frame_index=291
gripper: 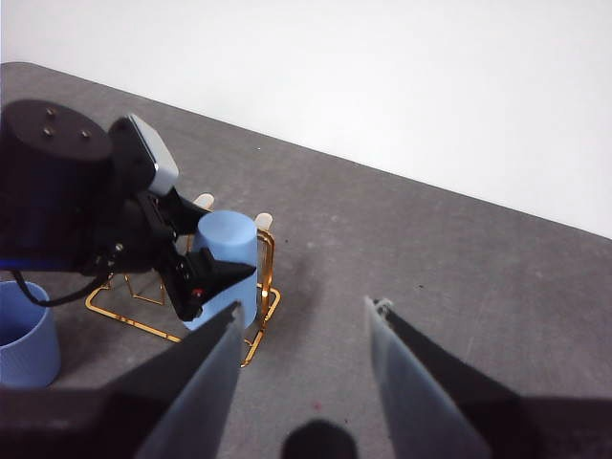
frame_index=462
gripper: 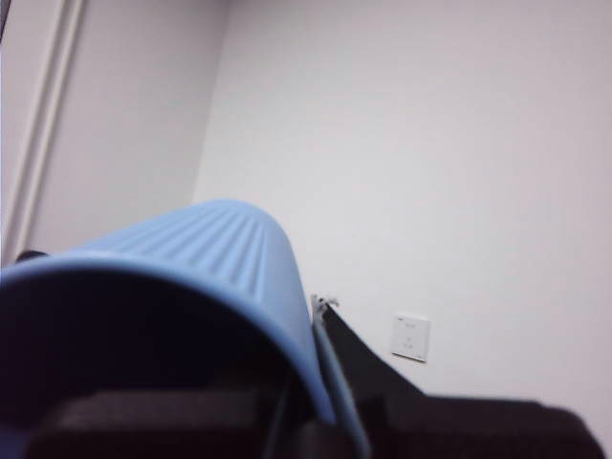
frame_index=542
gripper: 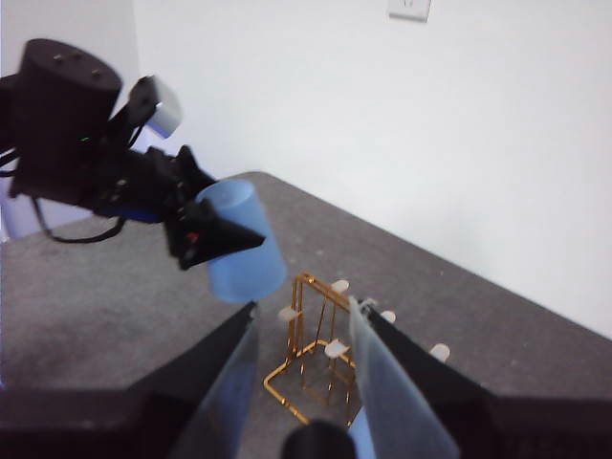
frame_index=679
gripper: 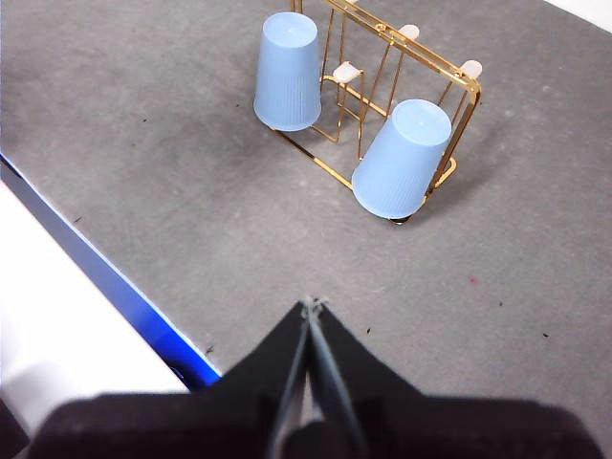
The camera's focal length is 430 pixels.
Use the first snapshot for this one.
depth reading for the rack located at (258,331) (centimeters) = 56
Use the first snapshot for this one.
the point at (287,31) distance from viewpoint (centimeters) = 76
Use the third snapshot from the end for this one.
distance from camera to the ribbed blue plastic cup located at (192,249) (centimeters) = 9
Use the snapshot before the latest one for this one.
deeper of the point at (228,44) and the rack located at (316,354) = point at (228,44)
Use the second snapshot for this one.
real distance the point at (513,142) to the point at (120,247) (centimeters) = 99
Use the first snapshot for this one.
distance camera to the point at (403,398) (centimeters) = 10
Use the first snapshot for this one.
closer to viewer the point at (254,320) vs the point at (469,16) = point at (254,320)
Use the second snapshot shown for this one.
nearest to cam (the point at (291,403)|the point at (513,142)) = point at (291,403)
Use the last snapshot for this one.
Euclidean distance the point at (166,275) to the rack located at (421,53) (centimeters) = 34
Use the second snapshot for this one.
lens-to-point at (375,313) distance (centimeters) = 103
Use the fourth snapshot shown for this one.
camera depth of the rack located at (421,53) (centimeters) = 41
